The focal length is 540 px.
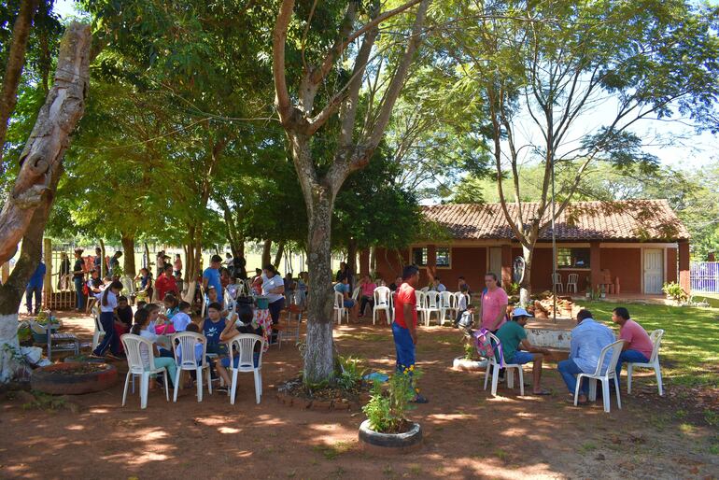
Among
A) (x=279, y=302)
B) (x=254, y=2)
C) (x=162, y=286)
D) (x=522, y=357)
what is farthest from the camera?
(x=162, y=286)

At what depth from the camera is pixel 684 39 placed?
43.1ft

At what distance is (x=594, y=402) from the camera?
21.5 ft

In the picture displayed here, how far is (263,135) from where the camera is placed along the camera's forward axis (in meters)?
14.1

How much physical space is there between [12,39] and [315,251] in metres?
4.46

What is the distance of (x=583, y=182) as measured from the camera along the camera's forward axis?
17.7 metres

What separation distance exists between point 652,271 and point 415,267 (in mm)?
20880

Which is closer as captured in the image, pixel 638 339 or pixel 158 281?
pixel 638 339

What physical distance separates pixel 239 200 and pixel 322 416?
9165 mm

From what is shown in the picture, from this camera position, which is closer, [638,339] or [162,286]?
[638,339]

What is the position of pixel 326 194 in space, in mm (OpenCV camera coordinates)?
(-401, -548, 6555)

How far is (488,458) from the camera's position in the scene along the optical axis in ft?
15.7

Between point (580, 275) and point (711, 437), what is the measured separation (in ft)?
63.5

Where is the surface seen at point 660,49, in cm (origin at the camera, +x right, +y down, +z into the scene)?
(744, -469, 1338)

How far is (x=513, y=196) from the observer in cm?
4009

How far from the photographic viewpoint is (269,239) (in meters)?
19.2

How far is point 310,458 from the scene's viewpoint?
474 cm

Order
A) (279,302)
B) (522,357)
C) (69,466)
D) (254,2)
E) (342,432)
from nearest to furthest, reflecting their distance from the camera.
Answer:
(69,466), (342,432), (522,357), (254,2), (279,302)

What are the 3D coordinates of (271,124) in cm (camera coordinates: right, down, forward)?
(-218, -285, 1338)

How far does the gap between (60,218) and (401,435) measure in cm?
1642

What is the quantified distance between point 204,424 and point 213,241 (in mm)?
11091

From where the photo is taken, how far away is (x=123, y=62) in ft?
33.4

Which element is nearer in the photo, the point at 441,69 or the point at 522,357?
the point at 522,357
